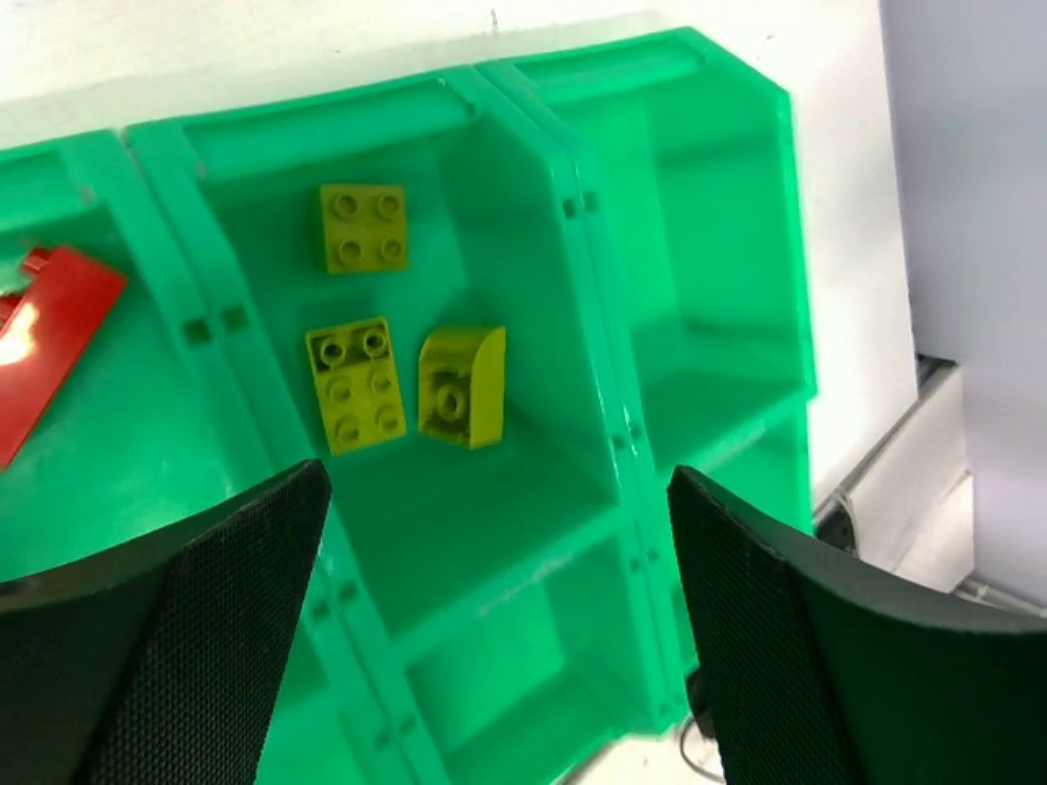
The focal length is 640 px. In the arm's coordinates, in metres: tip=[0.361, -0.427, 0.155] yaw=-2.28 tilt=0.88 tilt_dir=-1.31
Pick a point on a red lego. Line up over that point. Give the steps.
Red lego: pixel (49, 322)
Where the gripper would land: (341, 395)
Error right in the image ≈ -0.086 m
Error up in the image ≈ 0.031 m
Image right, in the arm's axes = (cos(yaw), sin(yaw)) = (cos(-2.28), sin(-2.28)) = (-0.651, -0.759)
Image up, in the arm's axes = (-sin(yaw), cos(yaw)) = (0.759, -0.651)
Move = error right · image right + error up · image up = -0.086 · (-0.651, -0.759) + 0.031 · (0.759, -0.651) = (0.080, 0.045) m
Goal = tip + move = (0.361, -0.427) + (0.080, 0.045) = (0.441, -0.382) m
Length of the move = √(0.080² + 0.045²) = 0.092 m
Lined up to begin with (within 0.02 m)? 0.092 ≥ 0.02, so no
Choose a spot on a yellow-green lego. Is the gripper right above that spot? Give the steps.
Yellow-green lego: pixel (350, 355)
Where the gripper would land: (341, 395)
Error right in the image ≈ 0.005 m
Error up in the image ≈ 0.014 m
Image right, in the arm's axes = (cos(yaw), sin(yaw)) = (cos(-2.28), sin(-2.28)) = (-0.651, -0.759)
Image up, in the arm's axes = (-sin(yaw), cos(yaw)) = (0.759, -0.651)
Move = error right · image right + error up · image up = 0.005 · (-0.651, -0.759) + 0.014 · (0.759, -0.651) = (0.007, -0.013) m
Goal = tip + move = (0.361, -0.427) + (0.007, -0.013) = (0.368, -0.440) m
Length of the move = √(0.007² + (-0.013)²) = 0.015 m
Lined up (within 0.02 m)? 0.015 < 0.02, so yes
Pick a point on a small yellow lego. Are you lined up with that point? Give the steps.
Small yellow lego: pixel (365, 216)
Where the gripper would land: (341, 395)
Error right in the image ≈ 0.011 m
Error up in the image ≈ 0.065 m
Image right, in the arm's axes = (cos(yaw), sin(yaw)) = (cos(-2.28), sin(-2.28)) = (-0.651, -0.759)
Image up, in the arm's axes = (-sin(yaw), cos(yaw)) = (0.759, -0.651)
Move = error right · image right + error up · image up = 0.011 · (-0.651, -0.759) + 0.065 · (0.759, -0.651) = (0.042, -0.051) m
Goal = tip + move = (0.361, -0.427) + (0.042, -0.051) = (0.403, -0.478) m
Length of the move = √(0.042² + (-0.051)²) = 0.066 m
Lined up (within 0.02 m)? 0.066 ≥ 0.02, so no
